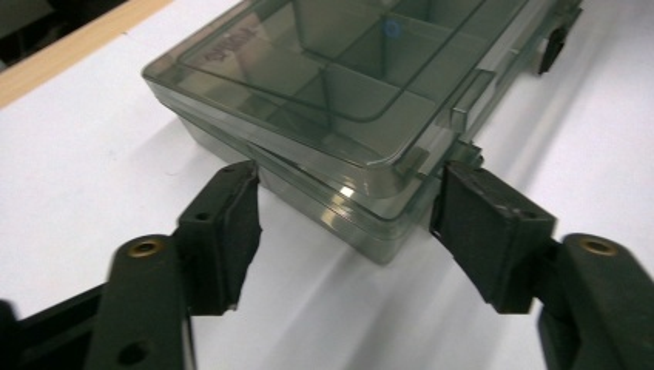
Prompt: Estimate depth: pixel column 216, row 267. (Unit: m)
Response: Around 0.069 meters.

Prompt: please estimate depth for pixel column 34, row 147
(Unit: m)
Response: Around 0.203 meters.

Prompt: Is pixel column 603, row 77 more than 0.1 meters from where the picture was taken? Reply YES or NO.
Response: YES.

